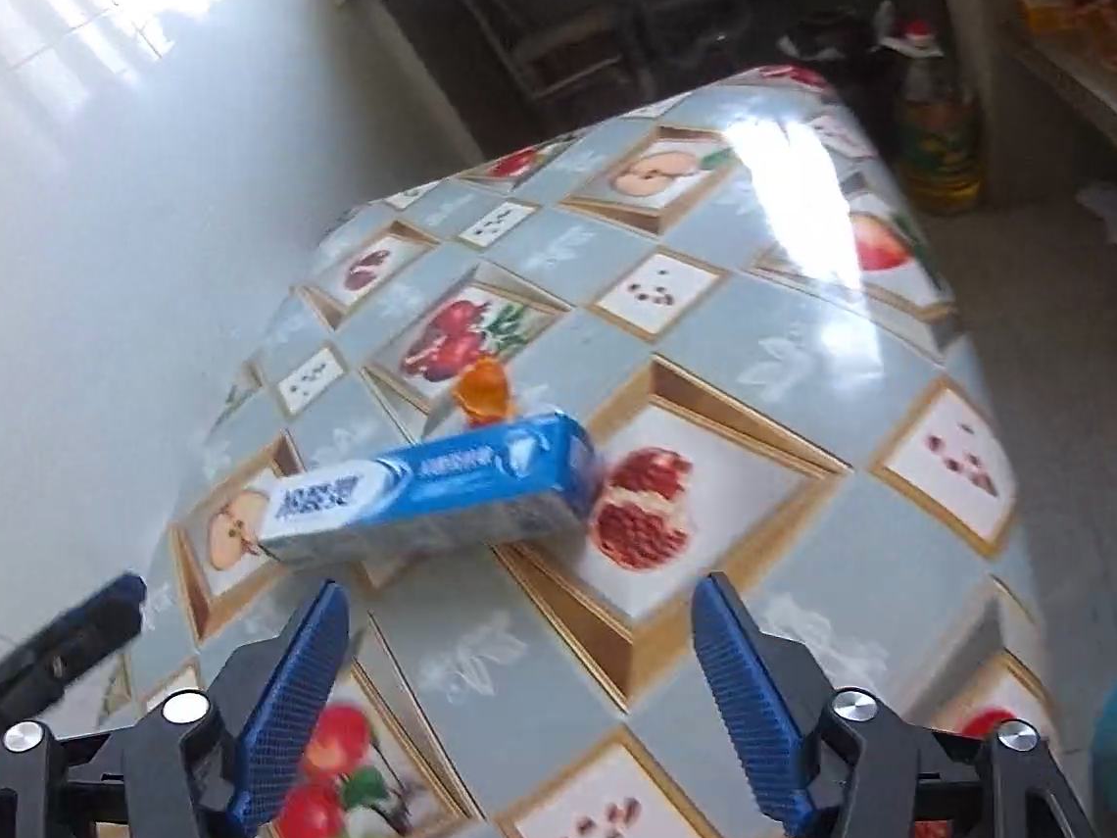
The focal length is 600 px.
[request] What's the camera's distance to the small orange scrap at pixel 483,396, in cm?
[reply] roughly 33.9 cm
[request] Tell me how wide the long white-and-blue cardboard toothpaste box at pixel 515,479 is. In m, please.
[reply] roughly 0.057 m
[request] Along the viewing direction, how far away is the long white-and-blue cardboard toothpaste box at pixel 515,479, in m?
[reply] roughly 0.265 m
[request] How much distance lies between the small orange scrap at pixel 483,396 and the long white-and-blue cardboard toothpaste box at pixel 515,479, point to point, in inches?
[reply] roughly 3.4 in
